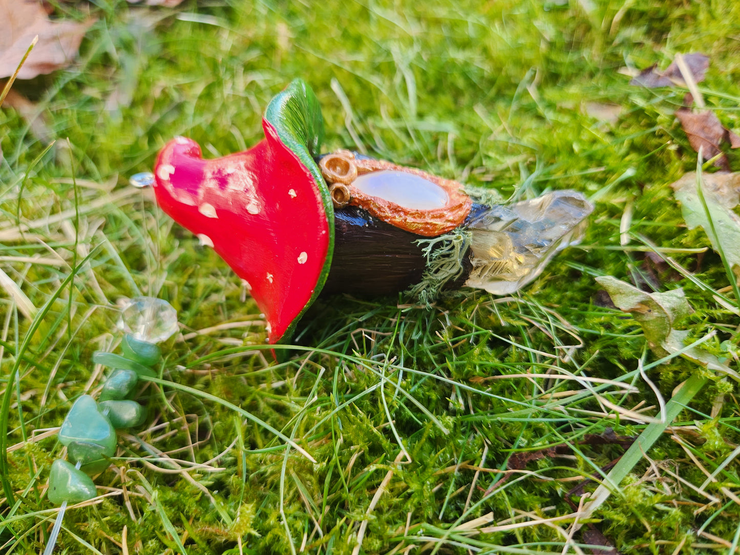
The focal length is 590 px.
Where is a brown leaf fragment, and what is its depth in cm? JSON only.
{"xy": [673, 72], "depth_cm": 18.7}
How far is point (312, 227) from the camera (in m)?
0.131
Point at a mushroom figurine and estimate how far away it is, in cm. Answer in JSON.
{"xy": [352, 218], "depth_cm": 14.2}
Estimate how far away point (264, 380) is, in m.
0.157
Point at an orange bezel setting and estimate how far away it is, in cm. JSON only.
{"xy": [385, 209], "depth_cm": 14.1}
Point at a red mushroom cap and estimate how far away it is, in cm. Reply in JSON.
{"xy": [260, 208], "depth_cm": 14.2}
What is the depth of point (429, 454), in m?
0.134
